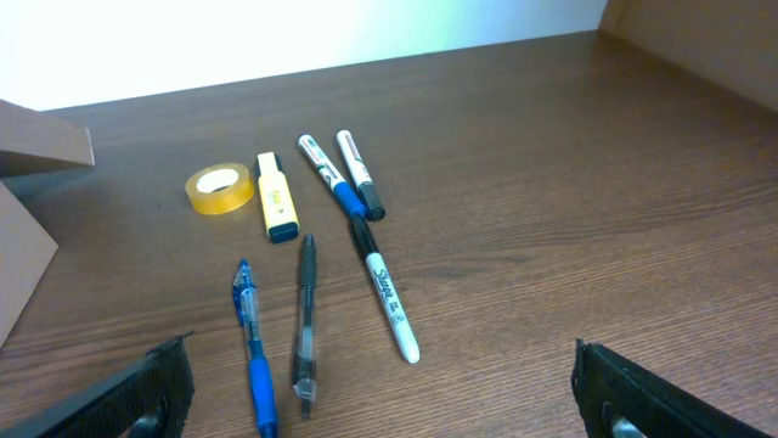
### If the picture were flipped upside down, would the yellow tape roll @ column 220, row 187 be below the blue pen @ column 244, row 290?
yes

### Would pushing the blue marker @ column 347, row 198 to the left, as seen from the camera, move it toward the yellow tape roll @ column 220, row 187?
yes

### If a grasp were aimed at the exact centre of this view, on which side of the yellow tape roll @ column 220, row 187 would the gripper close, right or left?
right

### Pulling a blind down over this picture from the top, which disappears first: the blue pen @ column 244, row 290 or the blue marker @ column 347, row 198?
the blue marker

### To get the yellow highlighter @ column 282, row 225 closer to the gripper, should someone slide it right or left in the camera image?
right

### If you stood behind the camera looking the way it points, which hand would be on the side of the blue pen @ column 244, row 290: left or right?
left

